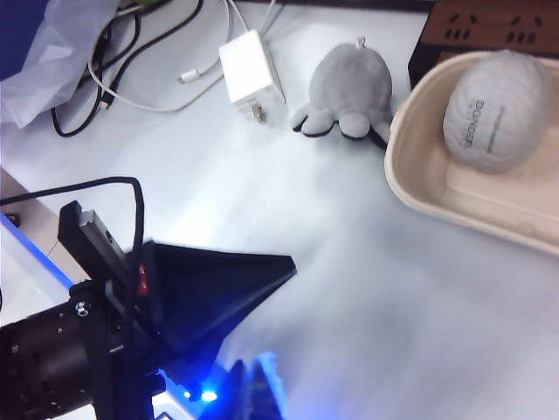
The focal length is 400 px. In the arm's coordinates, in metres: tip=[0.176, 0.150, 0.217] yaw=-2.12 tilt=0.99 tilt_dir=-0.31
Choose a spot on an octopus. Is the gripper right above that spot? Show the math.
Octopus: pixel (344, 94)
Spot straight below the gripper: (376, 374)
Error right in the image ~ 0.002 m
Error up in the image ~ 0.176 m
Image right, in the arm's axes = (cos(yaw), sin(yaw)) = (cos(-2.12), sin(-2.12)) = (-0.522, -0.853)
Image up, in the arm's axes = (-sin(yaw), cos(yaw)) = (0.853, -0.522)
Move = error right * image right + error up * image up = 0.002 * (-0.522, -0.853) + 0.176 * (0.853, -0.522) = (0.149, -0.094) m
New position = tip + move = (0.176, 0.150) + (0.149, -0.094) = (0.325, 0.056) m
Distance to move = sqrt(0.149**2 + (-0.094)**2) = 0.176 m
Lined up (within 0.02 m)? 0.176 >= 0.02, so no
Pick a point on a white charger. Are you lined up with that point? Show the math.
White charger: pixel (251, 73)
Spot straight below the gripper: (376, 374)
Error right in the image ~ -0.086 m
Error up in the image ~ 0.244 m
Image right, in the arm's axes = (cos(yaw), sin(yaw)) = (cos(-2.12), sin(-2.12)) = (-0.522, -0.853)
Image up, in the arm's axes = (-sin(yaw), cos(yaw)) = (0.853, -0.522)
Move = error right * image right + error up * image up = -0.086 * (-0.522, -0.853) + 0.244 * (0.853, -0.522) = (0.253, -0.054) m
New position = tip + move = (0.176, 0.150) + (0.253, -0.054) = (0.429, 0.096) m
Distance to move = sqrt(0.253**2 + (-0.054)**2) = 0.259 m
Lined up (within 0.02 m)? 0.259 >= 0.02, so no
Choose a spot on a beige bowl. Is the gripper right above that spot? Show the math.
Beige bowl: pixel (419, 187)
Spot straight below the gripper: (376, 374)
Error right in the image ~ 0.042 m
Error up in the image ~ 0.123 m
Image right, in the arm's axes = (cos(yaw), sin(yaw)) = (cos(-2.12), sin(-2.12)) = (-0.522, -0.853)
Image up, in the arm's axes = (-sin(yaw), cos(yaw)) = (0.853, -0.522)
Move = error right * image right + error up * image up = 0.042 * (-0.522, -0.853) + 0.123 * (0.853, -0.522) = (0.083, -0.100) m
New position = tip + move = (0.176, 0.150) + (0.083, -0.100) = (0.259, 0.050) m
Distance to move = sqrt(0.083**2 + (-0.100)**2) = 0.130 m
Lined up (within 0.02 m)? 0.130 >= 0.02, so no
